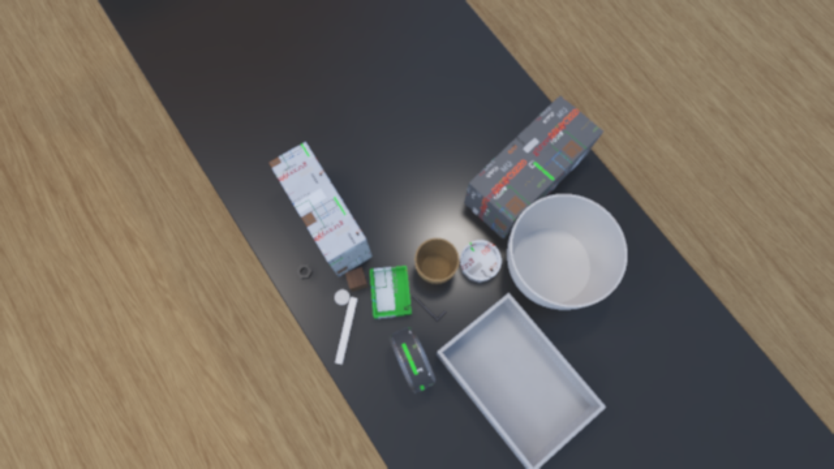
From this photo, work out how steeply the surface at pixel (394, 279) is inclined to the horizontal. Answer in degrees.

0 deg

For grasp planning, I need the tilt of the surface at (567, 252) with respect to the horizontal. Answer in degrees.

0 deg

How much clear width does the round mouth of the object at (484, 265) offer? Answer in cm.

5.5 cm

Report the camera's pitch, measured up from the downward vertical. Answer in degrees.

16 deg

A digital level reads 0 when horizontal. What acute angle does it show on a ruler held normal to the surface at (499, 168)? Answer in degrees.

90 deg

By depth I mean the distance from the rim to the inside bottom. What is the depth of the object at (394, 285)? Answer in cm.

1.3 cm

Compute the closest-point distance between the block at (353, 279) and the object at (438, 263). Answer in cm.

7.5 cm

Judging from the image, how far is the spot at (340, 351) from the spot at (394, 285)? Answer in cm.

12.2 cm

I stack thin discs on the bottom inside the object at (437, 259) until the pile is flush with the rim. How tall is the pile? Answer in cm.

5.0 cm

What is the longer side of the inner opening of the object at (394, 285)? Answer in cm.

6.6 cm

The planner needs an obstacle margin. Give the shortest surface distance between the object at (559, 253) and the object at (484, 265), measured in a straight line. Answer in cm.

1.2 cm

